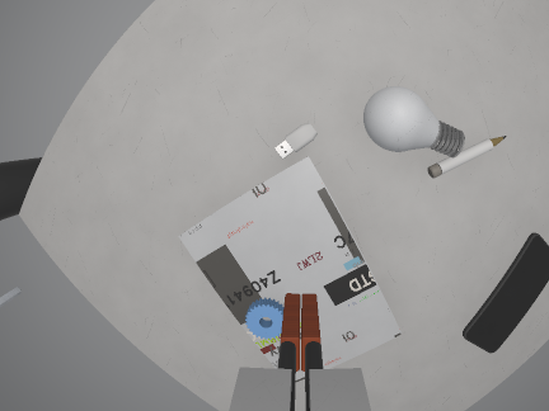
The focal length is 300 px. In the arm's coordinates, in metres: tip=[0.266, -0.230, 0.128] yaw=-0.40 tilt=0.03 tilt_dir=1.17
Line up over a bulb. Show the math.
Bulb: at (408, 123)
Where the gripper would land: (301, 242)
Error right in the image: about 0.075 m
Error up in the image: about 0.100 m
Image right, in the arm's axes = (cos(yaw), sin(yaw)) = (cos(-0.40), sin(-0.40)) = (0.921, -0.389)
Image up, in the arm's axes = (-sin(yaw), cos(yaw)) = (0.389, 0.921)
Move = error right * image right + error up * image up = 0.075 * (0.921, -0.389) + 0.100 * (0.389, 0.921) = (0.108, 0.063) m
Target = tip + move = (0.266, -0.230) + (0.108, 0.063) = (0.374, -0.167) m
Distance to move = sqrt(0.108^2 + 0.063^2) = 0.125 m
Lined up before the move (within 0.02 m)? 0.125 >= 0.02, so no
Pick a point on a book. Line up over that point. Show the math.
Book: at (294, 256)
Where the gripper would land: (301, 242)
Error right in the image: about -0.006 m
Error up in the image: about -0.013 m
Image right, in the arm's axes = (cos(yaw), sin(yaw)) = (cos(-0.40), sin(-0.40)) = (0.921, -0.389)
Image up, in the arm's axes = (-sin(yaw), cos(yaw)) = (0.389, 0.921)
Move = error right * image right + error up * image up = -0.006 * (0.921, -0.389) + (-0.013) * (0.389, 0.921) = (-0.011, -0.010) m
Target = tip + move = (0.266, -0.230) + (-0.011, -0.010) = (0.255, -0.240) m
Distance to move = sqrt((-0.011)^2 + (-0.010)^2) = 0.015 m
Lined up before the move (within 0.02 m)? 0.015 < 0.02, so yes
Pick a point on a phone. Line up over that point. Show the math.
Phone: at (512, 294)
Where the gripper would land: (301, 242)
Error right in the image: about 0.246 m
Error up in the image: about -0.063 m
Image right, in the arm's axes = (cos(yaw), sin(yaw)) = (cos(-0.40), sin(-0.40)) = (0.921, -0.389)
Image up, in the arm's axes = (-sin(yaw), cos(yaw)) = (0.389, 0.921)
Move = error right * image right + error up * image up = 0.246 * (0.921, -0.389) + (-0.063) * (0.389, 0.921) = (0.202, -0.154) m
Target = tip + move = (0.266, -0.230) + (0.202, -0.154) = (0.468, -0.384) m
Distance to move = sqrt(0.202^2 + (-0.154)^2) = 0.254 m
Lined up before the move (within 0.02 m)? 0.254 >= 0.02, so no
